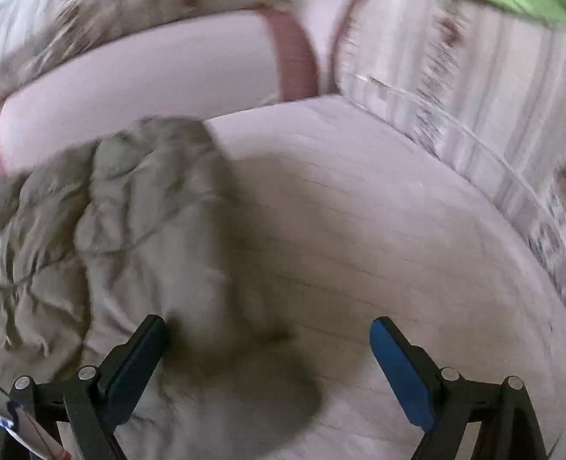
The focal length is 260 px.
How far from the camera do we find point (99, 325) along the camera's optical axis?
111 mm

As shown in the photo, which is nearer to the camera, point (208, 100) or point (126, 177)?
point (126, 177)

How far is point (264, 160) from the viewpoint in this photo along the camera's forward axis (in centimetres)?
35.9

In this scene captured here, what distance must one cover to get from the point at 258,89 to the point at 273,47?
0.344 feet

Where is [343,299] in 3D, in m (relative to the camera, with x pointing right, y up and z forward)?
(0.053, -0.059, 0.219)

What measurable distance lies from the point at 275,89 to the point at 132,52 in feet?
1.016

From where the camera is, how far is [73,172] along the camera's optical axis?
0.186 m

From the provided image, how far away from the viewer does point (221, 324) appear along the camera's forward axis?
113 millimetres

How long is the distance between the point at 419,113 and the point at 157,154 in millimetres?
407

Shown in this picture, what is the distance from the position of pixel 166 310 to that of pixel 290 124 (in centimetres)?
40.1

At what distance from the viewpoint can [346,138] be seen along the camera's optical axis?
40.9 cm

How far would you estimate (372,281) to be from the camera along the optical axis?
231mm

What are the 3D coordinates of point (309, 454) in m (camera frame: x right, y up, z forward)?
(0.021, -0.154, 0.133)

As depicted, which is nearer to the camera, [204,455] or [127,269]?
[204,455]

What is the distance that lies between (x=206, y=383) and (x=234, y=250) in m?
0.072

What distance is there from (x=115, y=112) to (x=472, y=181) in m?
0.631

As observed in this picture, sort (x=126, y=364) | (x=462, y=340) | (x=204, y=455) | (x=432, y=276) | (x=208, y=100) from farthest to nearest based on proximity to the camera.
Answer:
(x=208, y=100), (x=432, y=276), (x=462, y=340), (x=204, y=455), (x=126, y=364)

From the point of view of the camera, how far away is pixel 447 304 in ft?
0.689

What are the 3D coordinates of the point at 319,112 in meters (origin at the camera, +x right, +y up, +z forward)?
(0.074, 0.232, 0.483)

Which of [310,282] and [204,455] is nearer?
[204,455]

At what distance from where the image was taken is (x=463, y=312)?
203 millimetres

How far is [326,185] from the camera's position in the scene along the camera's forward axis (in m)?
0.323

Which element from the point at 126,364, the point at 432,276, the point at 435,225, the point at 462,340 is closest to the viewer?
the point at 126,364
